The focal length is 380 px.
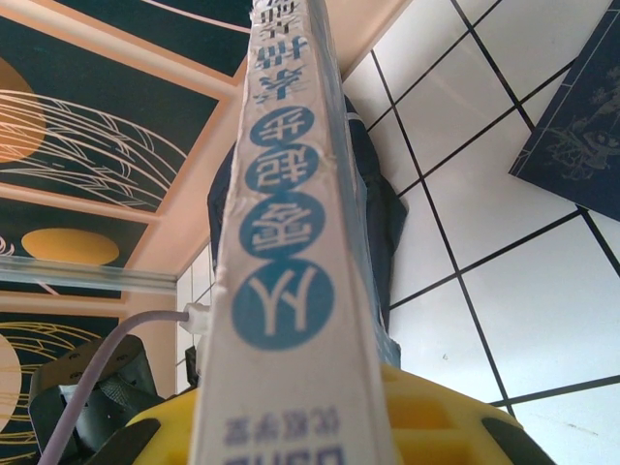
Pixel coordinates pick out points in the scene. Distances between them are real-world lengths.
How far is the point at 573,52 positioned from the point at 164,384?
910mm

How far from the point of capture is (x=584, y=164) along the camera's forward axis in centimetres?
24.4

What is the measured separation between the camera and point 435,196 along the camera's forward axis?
348 millimetres

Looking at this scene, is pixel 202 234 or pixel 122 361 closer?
pixel 122 361

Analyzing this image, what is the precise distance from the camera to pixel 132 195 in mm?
688

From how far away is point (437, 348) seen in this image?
0.320m

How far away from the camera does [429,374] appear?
32.2 cm

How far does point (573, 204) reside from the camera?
25.4cm

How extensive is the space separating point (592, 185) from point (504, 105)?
10.3 cm

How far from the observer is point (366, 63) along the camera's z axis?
462 millimetres

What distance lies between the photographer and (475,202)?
31.4cm

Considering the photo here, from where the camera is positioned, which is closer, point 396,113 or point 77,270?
point 396,113

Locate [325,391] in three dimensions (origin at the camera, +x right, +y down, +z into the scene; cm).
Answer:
(0.2, 2.1, 5.1)

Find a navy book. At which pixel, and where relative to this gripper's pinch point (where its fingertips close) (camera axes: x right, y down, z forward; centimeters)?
[580, 115], offset (17.8, -11.5, 15.9)

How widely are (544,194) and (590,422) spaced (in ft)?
0.486

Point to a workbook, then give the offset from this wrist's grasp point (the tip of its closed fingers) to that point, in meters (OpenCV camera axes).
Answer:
[281,291], offset (-0.007, -0.026, -0.031)

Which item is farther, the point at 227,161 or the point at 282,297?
the point at 227,161

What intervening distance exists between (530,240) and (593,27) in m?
0.153

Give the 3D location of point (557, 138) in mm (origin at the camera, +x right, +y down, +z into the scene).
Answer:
(171, -68, 262)
